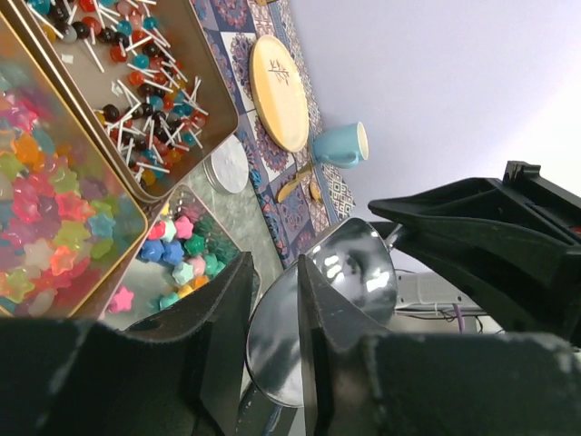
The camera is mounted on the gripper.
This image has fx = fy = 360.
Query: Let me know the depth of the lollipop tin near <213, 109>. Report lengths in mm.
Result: 416 millimetres
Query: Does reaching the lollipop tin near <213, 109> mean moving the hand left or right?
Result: Left
